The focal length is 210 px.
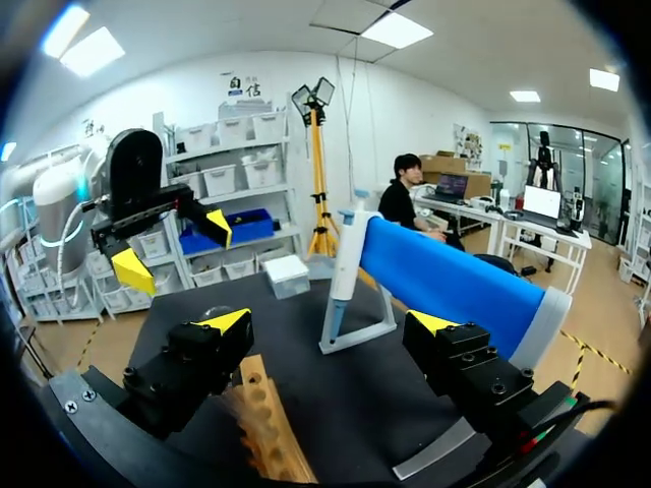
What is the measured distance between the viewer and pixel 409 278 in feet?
0.65

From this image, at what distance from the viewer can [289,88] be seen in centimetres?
198.7

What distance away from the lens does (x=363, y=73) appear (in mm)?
2285

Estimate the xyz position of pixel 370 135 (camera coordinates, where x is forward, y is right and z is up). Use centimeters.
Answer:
(258.3, 53.9, 134.7)

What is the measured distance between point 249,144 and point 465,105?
4457 mm

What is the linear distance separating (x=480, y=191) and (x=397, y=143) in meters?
1.50

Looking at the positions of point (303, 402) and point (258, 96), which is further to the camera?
point (258, 96)

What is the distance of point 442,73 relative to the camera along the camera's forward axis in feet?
7.65

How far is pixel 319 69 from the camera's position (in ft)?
6.68

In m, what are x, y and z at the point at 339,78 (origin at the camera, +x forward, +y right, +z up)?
(2.170, 0.117, 2.004)

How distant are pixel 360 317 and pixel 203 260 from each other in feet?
6.43

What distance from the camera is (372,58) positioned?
2146 millimetres

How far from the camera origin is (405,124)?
108.91 inches

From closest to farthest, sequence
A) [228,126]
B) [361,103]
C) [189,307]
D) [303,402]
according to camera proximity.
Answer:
[303,402] < [189,307] < [228,126] < [361,103]

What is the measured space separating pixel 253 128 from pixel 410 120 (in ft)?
7.84

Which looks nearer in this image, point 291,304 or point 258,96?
point 291,304

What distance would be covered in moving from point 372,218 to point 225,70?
8.391 feet

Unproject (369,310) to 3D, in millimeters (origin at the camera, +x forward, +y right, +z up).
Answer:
(489, 95, -175)

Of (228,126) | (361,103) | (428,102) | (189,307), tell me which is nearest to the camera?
(189,307)

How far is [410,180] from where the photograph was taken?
152.0cm

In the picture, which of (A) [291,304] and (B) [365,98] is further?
(B) [365,98]

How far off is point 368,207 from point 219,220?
8.990 ft

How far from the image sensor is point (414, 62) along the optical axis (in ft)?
7.01
